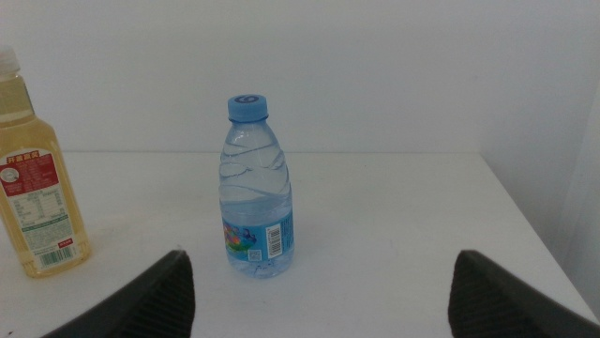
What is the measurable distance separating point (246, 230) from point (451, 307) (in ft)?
0.861

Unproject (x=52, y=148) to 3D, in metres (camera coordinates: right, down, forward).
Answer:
(-0.212, -0.020, 0.375)

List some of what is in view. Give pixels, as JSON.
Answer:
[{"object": "water bottle", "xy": [255, 189]}]

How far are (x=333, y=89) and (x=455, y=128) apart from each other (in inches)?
7.32

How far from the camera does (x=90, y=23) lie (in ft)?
1.919

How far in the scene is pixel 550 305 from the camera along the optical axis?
85 millimetres

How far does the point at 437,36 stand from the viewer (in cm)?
55.8

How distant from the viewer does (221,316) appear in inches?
13.87

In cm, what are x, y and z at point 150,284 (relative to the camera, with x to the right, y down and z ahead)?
(-3.2, 2.5, 9.5)

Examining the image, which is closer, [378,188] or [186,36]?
[378,188]

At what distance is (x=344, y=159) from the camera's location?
631 mm

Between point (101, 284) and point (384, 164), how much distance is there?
392 mm

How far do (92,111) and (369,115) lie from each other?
1.372 feet

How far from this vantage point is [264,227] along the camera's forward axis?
36.7cm

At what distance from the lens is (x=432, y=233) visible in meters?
0.454

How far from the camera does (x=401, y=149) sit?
2.093 feet

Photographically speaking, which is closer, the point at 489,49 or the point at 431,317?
the point at 431,317
